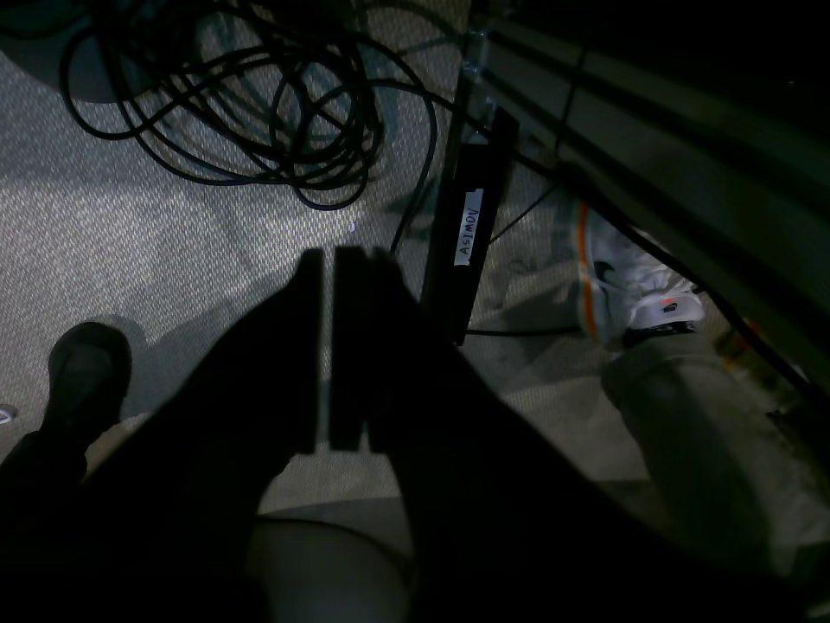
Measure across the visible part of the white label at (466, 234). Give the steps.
Actual span: about 10.3 cm
Opposite edges: (461, 265), (474, 190)
Span in the image = sqrt((474 - 461)^2 + (265 - 190)^2) = 76 px
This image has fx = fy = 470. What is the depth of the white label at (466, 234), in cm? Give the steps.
Depth = focal length * actual span / span in the image = 470 * 10.3 / 76 = 63.7 cm
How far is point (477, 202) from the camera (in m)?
0.605
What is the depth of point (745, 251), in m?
0.181
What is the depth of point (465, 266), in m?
0.656
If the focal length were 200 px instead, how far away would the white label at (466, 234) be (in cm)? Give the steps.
Depth = focal length * actual span / span in the image = 200 * 10.3 / 76 = 27.1 cm
